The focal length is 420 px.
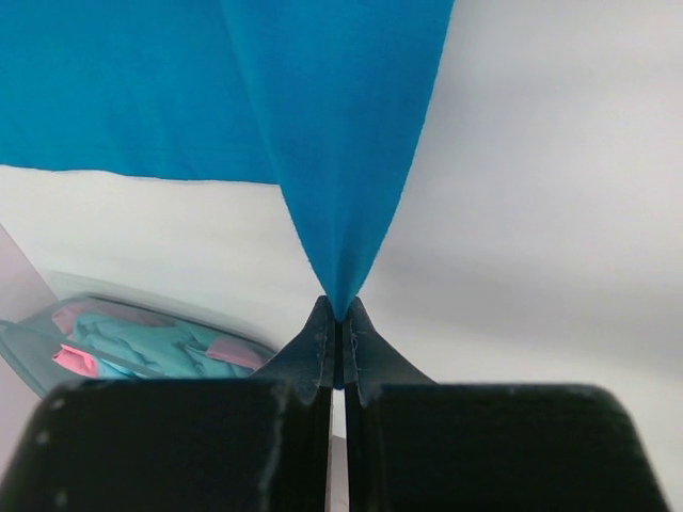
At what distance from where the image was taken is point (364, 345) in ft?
0.33

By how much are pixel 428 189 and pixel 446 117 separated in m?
0.04

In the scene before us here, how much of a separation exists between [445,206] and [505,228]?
30mm

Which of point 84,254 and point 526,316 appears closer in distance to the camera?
point 526,316

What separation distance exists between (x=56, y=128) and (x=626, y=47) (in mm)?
334

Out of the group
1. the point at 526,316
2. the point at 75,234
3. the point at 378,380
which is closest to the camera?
the point at 378,380

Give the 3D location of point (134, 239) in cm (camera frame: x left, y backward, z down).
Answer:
(17.3, -34.1, -1.6)

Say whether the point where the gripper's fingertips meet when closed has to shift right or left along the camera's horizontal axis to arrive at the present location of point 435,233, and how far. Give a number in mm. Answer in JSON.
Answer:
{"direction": "right", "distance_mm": 48}

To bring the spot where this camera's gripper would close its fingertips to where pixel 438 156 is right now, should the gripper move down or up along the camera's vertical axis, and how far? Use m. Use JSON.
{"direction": "up", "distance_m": 0.064}

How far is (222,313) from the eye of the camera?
1.157 ft

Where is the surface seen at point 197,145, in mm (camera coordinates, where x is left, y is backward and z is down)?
(85, -241, -66)

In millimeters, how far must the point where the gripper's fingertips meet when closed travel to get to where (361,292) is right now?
117

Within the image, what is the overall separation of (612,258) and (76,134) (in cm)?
33.1

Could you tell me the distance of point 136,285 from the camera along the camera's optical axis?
39.0cm

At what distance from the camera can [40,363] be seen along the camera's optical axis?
45.3 cm

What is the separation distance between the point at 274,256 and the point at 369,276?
68 millimetres

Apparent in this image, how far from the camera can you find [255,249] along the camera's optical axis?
11.13 inches

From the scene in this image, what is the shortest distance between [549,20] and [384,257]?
0.444 feet

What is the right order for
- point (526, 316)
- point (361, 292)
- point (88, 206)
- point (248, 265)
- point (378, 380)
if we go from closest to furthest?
1. point (378, 380)
2. point (526, 316)
3. point (361, 292)
4. point (248, 265)
5. point (88, 206)

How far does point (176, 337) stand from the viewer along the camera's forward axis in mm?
352

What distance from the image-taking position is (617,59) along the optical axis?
0.461ft

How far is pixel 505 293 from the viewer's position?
0.718 ft

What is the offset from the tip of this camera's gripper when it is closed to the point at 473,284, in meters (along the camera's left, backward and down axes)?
(-0.071, -0.075, -0.004)

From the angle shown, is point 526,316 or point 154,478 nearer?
point 154,478

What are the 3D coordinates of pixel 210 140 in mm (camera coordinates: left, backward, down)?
(76, -234, -67)

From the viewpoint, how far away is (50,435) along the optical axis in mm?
32

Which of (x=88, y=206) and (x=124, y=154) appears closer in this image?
(x=124, y=154)
